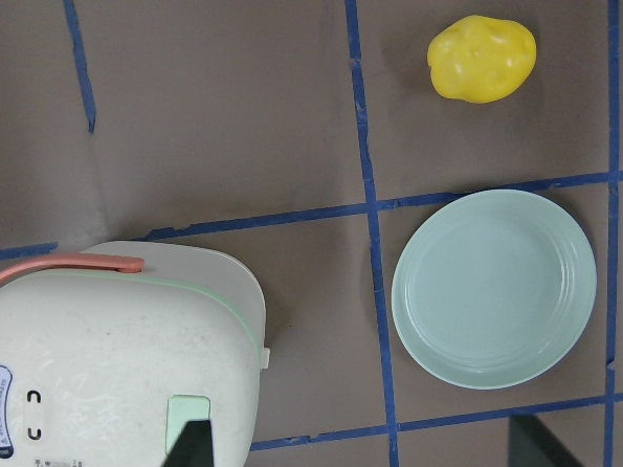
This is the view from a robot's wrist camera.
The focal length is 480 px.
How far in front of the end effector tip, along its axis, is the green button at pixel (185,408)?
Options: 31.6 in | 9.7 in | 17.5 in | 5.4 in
5.4 in
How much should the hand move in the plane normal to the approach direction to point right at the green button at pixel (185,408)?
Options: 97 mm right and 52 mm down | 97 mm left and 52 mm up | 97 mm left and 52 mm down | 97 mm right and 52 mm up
97 mm left and 52 mm down
